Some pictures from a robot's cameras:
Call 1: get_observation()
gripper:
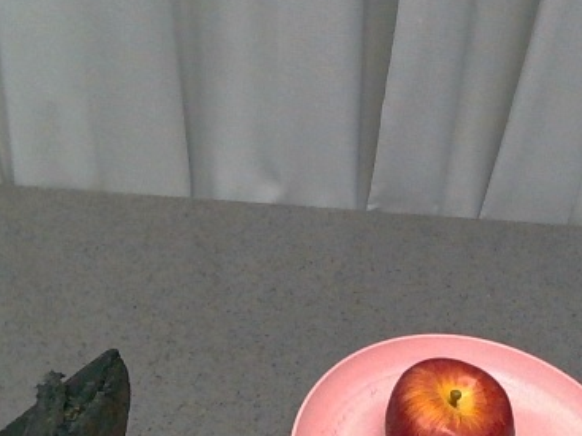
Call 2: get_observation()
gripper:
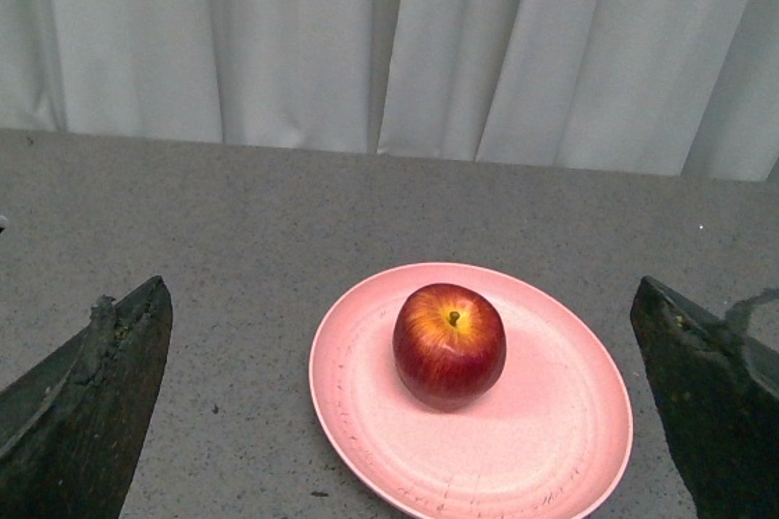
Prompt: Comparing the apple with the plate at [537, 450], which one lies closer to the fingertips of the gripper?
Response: apple

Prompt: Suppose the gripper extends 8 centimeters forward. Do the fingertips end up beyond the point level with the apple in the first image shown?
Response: No.

